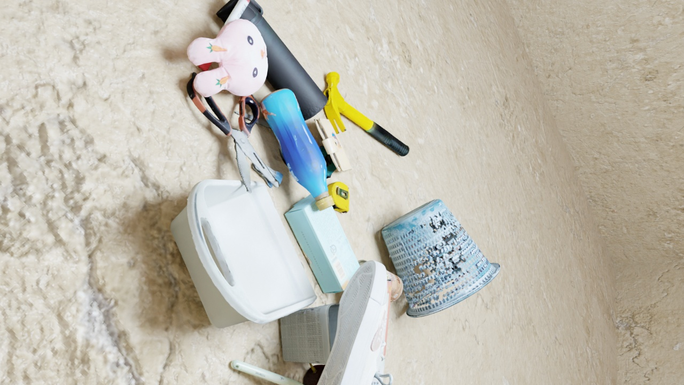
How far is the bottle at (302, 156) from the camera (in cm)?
85.5
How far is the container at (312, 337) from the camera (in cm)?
79.4
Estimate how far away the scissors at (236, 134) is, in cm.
78.5
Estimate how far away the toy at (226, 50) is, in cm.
78.1
